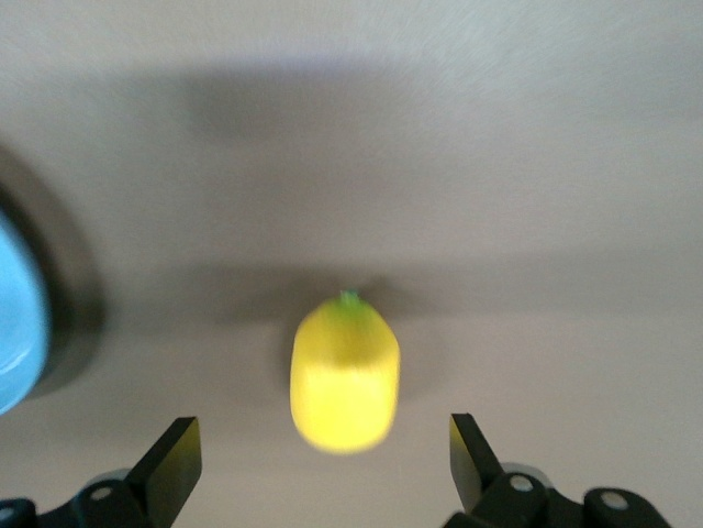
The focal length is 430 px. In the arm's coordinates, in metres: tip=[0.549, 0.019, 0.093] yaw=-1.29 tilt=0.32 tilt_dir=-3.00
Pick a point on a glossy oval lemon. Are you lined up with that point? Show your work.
Glossy oval lemon: at (345, 365)
Spot straight below the gripper: (338, 326)
Offset right in the image ≈ 0.005 m
Offset up in the image ≈ -0.011 m
Image right, in the arm's axes = (cos(yaw), sin(yaw)) = (cos(-1.29), sin(-1.29)) = (0.277, -0.961)
Image up, in the arm's axes = (-sin(yaw), cos(yaw)) = (0.961, 0.277)
Move = offset right × image right + offset up × image up = 0.005 × (0.277, -0.961) + (-0.011) × (0.961, 0.277) = (-0.009, -0.008) m
Target = tip + move = (0.549, 0.019) + (-0.009, -0.008) = (0.540, 0.011) m
Distance to move = √((-0.009)² + (-0.008)²) = 0.012 m
Lined up (within 0.02 m)? 0.012 < 0.02, so yes
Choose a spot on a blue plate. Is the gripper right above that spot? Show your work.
Blue plate: at (25, 327)
Spot straight below the gripper: (338, 326)
Offset right in the image ≈ -0.200 m
Offset up in the image ≈ -0.021 m
Image right, in the arm's axes = (cos(yaw), sin(yaw)) = (cos(-1.29), sin(-1.29)) = (0.277, -0.961)
Image up, in the arm's axes = (-sin(yaw), cos(yaw)) = (0.961, 0.277)
Move = offset right × image right + offset up × image up = -0.200 × (0.277, -0.961) + (-0.021) × (0.961, 0.277) = (-0.076, 0.186) m
Target = tip + move = (0.549, 0.019) + (-0.076, 0.186) = (0.473, 0.205) m
Distance to move = √((-0.076)² + 0.186²) = 0.201 m
Lined up (within 0.02 m)? 0.201 ≥ 0.02, so no
